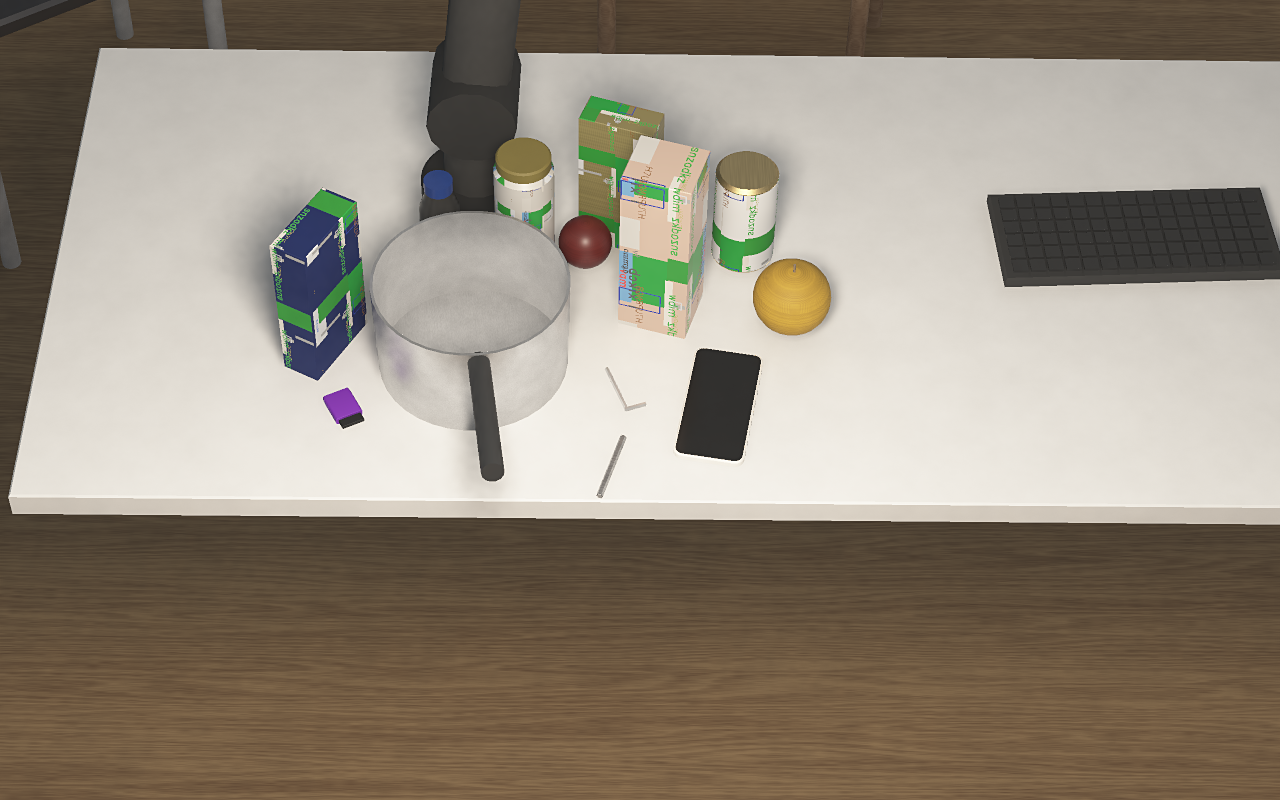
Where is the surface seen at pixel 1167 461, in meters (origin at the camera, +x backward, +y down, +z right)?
(-2.562, 0.061, 0.527)

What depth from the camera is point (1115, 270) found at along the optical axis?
8.915 ft

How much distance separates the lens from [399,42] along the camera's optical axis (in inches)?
166.66

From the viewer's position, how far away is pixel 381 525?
3563 mm

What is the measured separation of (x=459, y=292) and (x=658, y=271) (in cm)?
23.0

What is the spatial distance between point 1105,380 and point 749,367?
36.6 cm

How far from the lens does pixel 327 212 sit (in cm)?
252.1

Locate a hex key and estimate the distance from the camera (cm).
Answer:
[620,394], 260.1 cm

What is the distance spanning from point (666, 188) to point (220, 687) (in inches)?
47.23

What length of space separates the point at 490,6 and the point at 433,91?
0.467 feet

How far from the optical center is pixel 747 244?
2.687 m

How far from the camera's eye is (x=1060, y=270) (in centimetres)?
271.4

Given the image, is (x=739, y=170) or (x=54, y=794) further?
(x=54, y=794)

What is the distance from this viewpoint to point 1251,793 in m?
3.300

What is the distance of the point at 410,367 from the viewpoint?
2.524 metres

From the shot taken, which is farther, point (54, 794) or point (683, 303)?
point (54, 794)

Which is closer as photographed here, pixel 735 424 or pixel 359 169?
pixel 735 424

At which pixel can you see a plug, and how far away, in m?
(344,408), 2.576 m

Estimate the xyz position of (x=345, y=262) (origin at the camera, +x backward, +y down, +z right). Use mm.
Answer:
(-2563, -138, -294)
